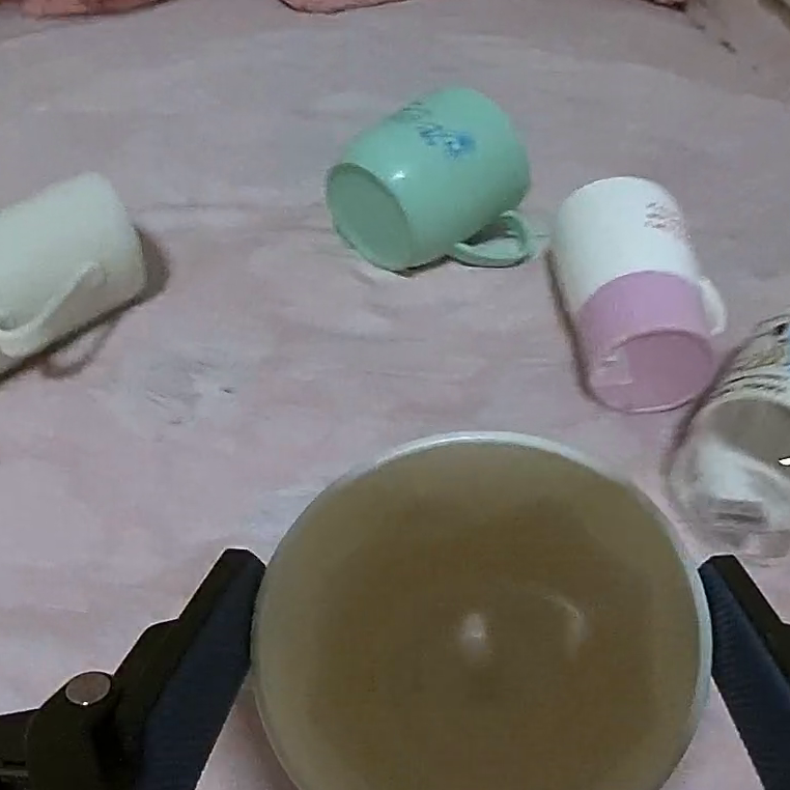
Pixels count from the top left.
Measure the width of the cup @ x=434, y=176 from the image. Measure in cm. 11.6 cm.
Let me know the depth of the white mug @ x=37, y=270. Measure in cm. 24.1 cm.
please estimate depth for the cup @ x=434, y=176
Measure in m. 0.320 m.
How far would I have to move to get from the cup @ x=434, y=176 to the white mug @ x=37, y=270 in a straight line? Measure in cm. 20.5 cm.
